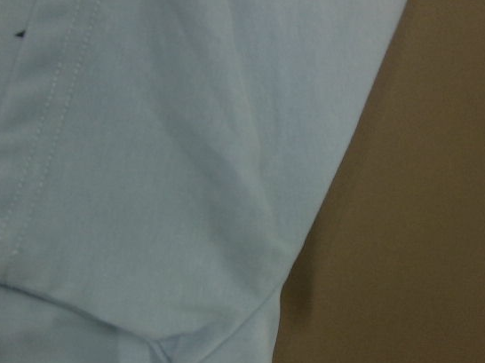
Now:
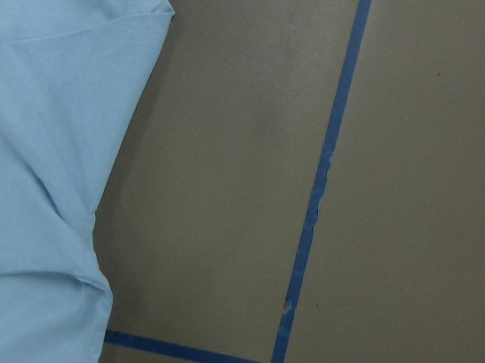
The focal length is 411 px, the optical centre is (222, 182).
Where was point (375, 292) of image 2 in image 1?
out of view
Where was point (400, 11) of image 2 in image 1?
out of view
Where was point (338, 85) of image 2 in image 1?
out of view
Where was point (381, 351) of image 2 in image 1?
out of view
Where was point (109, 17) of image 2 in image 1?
out of view
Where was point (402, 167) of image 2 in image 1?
out of view
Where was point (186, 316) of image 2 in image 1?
out of view
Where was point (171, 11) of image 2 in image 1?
out of view
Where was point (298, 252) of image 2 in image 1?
out of view
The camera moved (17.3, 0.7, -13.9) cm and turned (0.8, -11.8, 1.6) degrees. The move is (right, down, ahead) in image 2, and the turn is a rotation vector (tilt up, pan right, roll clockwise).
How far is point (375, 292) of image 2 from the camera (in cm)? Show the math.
Same point in image 1: out of view, so can't triangulate
Depth by eye ≈ 32.6 cm
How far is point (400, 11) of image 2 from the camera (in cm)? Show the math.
Same point in image 1: out of view, so can't triangulate
Depth by eye ≈ 33.7 cm
